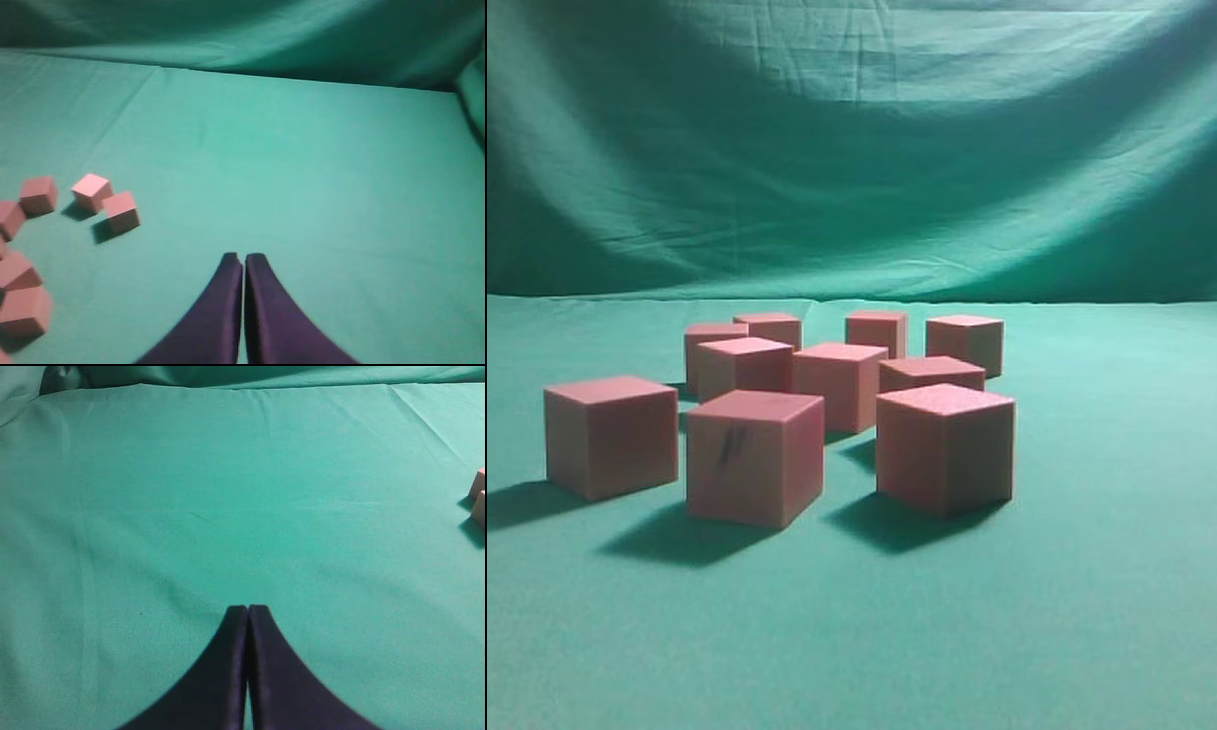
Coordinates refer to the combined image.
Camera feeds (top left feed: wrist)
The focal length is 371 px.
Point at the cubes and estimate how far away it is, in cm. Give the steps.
Location: (121, 211)
Edge pixels: (116, 194), (126, 231)
Span in the image = sqrt((126 - 116)**2 + (231 - 194)**2) = 38 px
True span ~ 4.3 cm
Depth = focal length * true span / span in the image = 371 * 4.3 / 38 = 42.0 cm
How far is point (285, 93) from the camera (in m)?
0.619
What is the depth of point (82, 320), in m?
0.336
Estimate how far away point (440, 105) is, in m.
0.576
